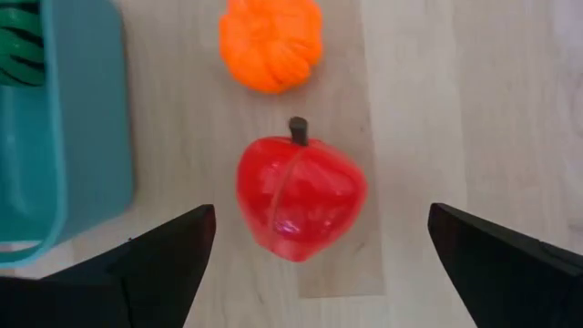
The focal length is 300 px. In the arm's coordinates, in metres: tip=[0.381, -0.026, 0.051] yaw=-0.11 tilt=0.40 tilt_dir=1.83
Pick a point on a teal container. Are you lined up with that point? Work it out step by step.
Teal container: pixel (66, 150)
Spot straight below the gripper: (321, 215)
Gap right in the picture ≈ -0.108 m
Gap up in the picture ≈ 0.024 m
Picture right, in the arm's axes = (cos(yaw), sin(yaw)) = (cos(-0.11), sin(-0.11)) = (0.994, -0.110)
Picture up, in the arm's axes = (-sin(yaw), cos(yaw)) = (0.110, 0.994)
Move = gap right × picture right + gap up × picture up = -0.108 × (0.994, -0.110) + 0.024 × (0.110, 0.994) = (-0.105, 0.036) m
Target = tip + move = (0.381, -0.026) + (-0.105, 0.036) = (0.276, 0.010) m
Distance to move = √((-0.105)² + 0.036²) = 0.111 m
Lined up (within 0.02 m)? 0.111 ≥ 0.02, so no
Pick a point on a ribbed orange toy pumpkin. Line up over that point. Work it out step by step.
Ribbed orange toy pumpkin: pixel (270, 27)
Spot straight below the gripper: (321, 215)
Gap right in the picture ≈ -0.024 m
Gap up in the picture ≈ 0.078 m
Picture right, in the arm's axes = (cos(yaw), sin(yaw)) = (cos(-0.11), sin(-0.11)) = (0.994, -0.110)
Picture up, in the arm's axes = (-sin(yaw), cos(yaw)) = (0.110, 0.994)
Move = gap right × picture right + gap up × picture up = -0.024 × (0.994, -0.110) + 0.078 × (0.110, 0.994) = (-0.015, 0.080) m
Target = tip + move = (0.381, -0.026) + (-0.015, 0.080) = (0.366, 0.054) m
Distance to move = √((-0.015)² + 0.080²) = 0.081 m
Lined up before moving (within 0.02 m)? 0.081 ≥ 0.02, so no
